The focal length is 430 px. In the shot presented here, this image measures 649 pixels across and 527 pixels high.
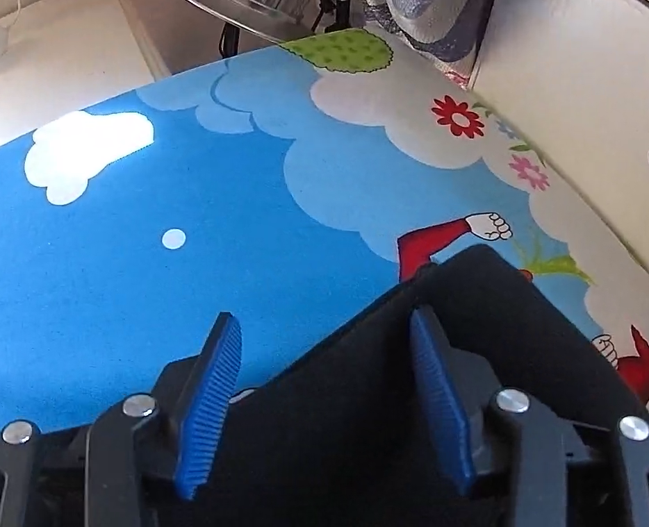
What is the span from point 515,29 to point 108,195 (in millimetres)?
279

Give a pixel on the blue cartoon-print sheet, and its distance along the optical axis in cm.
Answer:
(63, 290), 18.8 cm

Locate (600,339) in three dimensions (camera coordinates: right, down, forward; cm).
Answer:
(14.8, 4.5, 19.5)

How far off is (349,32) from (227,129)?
15.9cm

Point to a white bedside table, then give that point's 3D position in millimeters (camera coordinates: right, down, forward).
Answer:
[35, 61], at (-310, -205, 344)

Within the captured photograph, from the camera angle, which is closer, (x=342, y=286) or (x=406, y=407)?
(x=406, y=407)

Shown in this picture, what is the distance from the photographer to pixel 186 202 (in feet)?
0.727

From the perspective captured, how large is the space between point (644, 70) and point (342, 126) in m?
0.191

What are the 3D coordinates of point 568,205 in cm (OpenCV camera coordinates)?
(15.6, -3.4, 24.3)

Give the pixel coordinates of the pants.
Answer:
(501, 318)

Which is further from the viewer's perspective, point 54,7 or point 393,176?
point 54,7

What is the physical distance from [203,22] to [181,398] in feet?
2.365

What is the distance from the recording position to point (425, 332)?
0.109 m

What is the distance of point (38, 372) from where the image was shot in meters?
0.163

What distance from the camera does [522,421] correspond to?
71 millimetres

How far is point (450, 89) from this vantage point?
294 mm

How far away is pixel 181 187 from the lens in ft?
0.744

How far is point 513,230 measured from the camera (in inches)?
8.98

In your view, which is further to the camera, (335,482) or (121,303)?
(121,303)

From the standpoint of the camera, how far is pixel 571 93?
0.225 metres
